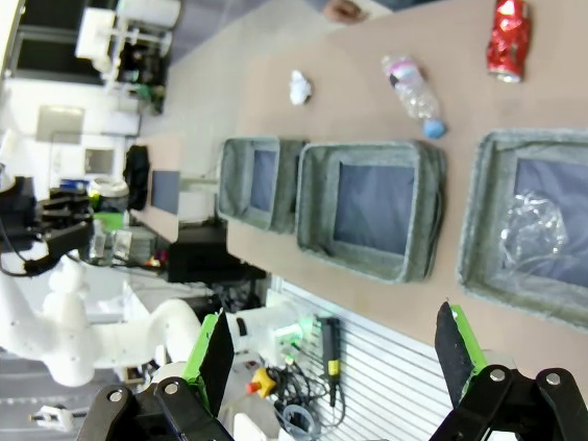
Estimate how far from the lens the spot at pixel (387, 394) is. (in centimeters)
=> 84.5 cm.
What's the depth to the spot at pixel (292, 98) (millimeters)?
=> 867 mm.
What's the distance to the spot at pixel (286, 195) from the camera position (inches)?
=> 33.5 in.
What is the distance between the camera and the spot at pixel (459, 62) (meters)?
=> 0.548 m.
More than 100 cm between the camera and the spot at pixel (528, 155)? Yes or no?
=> No.
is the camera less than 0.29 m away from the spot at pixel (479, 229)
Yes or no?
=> No.
